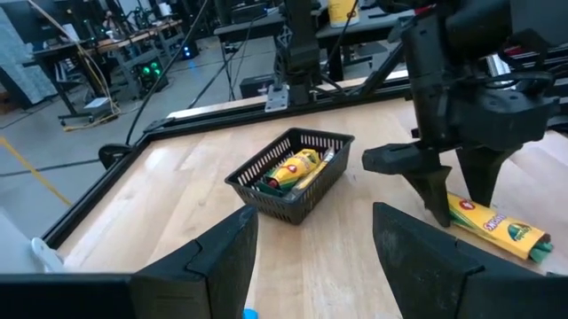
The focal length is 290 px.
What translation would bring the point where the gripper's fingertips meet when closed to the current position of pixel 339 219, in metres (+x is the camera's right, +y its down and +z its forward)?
(0.053, 0.048, 0.231)

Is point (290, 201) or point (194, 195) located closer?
point (290, 201)

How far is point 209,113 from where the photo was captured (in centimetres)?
71.5

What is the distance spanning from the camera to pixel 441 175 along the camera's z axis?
271 mm

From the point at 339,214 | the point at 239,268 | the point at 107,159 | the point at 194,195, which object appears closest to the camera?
the point at 239,268

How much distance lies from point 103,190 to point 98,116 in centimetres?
386.3

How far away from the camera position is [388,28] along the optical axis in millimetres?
1084

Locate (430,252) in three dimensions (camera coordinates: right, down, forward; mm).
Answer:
(35, 21, 69)

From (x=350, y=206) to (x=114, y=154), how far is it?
20.23 inches

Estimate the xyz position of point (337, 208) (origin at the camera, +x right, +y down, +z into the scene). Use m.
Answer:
(0.064, 0.057, 0.357)

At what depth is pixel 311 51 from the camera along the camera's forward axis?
56.4cm

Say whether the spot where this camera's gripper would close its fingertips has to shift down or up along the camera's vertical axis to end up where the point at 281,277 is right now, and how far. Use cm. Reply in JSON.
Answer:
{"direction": "down", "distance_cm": 9.6}

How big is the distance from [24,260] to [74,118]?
15.004ft

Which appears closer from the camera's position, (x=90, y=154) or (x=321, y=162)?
(x=321, y=162)

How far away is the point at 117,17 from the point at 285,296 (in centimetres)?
450.6

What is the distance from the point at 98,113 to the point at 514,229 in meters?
4.38

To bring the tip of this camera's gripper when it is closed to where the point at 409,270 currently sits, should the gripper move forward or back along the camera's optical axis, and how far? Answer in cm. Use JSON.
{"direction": "back", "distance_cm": 3.1}

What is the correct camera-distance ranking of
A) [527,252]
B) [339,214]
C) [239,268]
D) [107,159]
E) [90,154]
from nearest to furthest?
[239,268], [527,252], [339,214], [107,159], [90,154]

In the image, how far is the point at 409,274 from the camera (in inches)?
3.10

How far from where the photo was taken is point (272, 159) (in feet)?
1.39

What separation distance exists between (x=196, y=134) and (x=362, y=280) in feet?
1.66

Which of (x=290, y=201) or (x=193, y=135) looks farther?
(x=193, y=135)

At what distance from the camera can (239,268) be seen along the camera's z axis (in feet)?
0.26

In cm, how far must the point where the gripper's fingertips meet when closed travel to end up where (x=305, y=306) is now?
18.3

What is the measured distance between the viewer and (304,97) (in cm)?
62.6

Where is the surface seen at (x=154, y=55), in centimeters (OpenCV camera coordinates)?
(-197.5, -161.6, 428.5)

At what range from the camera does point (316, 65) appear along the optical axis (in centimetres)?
59.0
